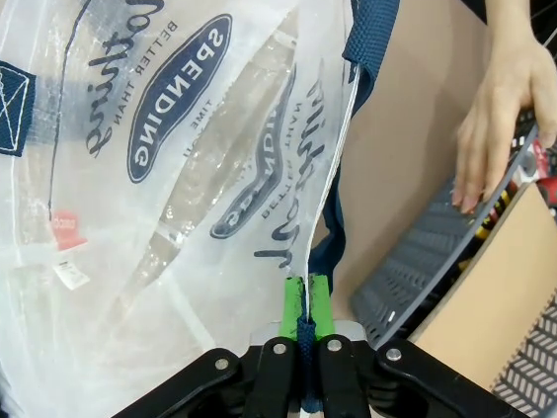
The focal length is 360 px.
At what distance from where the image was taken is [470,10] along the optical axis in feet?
1.125

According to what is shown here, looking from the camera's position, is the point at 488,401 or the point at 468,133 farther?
the point at 468,133

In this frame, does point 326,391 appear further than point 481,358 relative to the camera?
No

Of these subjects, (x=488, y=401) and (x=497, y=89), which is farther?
(x=497, y=89)

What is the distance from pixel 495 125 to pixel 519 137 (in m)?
0.029

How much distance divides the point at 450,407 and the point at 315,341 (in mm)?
49

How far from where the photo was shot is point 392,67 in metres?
0.346

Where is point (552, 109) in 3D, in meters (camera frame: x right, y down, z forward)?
(0.216, -0.078, 0.213)

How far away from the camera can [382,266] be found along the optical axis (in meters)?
0.345

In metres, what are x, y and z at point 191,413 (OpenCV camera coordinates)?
(-0.022, 0.051, 0.078)

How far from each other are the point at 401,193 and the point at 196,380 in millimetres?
317

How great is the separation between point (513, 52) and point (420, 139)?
0.140 m

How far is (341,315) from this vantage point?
1.181 feet

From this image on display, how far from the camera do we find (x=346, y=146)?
0.348m

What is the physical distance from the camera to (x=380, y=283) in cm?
31.9

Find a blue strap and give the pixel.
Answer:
[373, 21]

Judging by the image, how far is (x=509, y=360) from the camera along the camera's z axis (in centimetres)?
36.8

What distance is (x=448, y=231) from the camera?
0.894 ft
